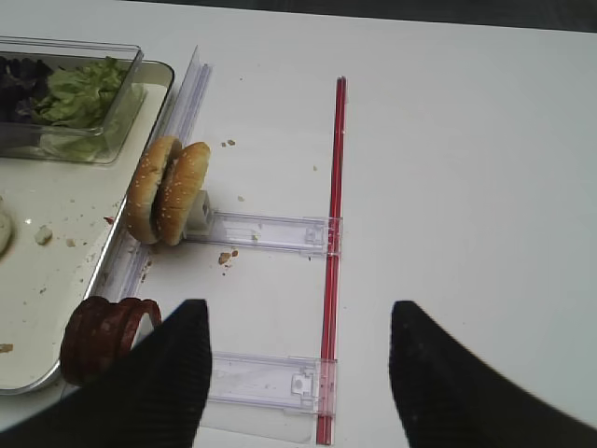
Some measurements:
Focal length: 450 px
**Question:** Need the camera-distance difference: the surface at (34, 150) minus the surface at (318, 368). Report lengths in inches. Answer in a sentence.
**Answer:** The surface at (34, 150) is farther by 3.9 in.

**Question:** Pick the farther one: the surface at (223, 35) or the surface at (328, 310). Answer in a sentence.
**Answer:** The surface at (223, 35) is deeper.

**Question:** Is the surface at (20, 407) out past 6.7 in from the camera?
**Answer:** Yes.

**Question:** Which has more distance from the camera: the surface at (36, 34) or the surface at (513, 245)? Answer in a sentence.
**Answer:** My answer is the surface at (36, 34).

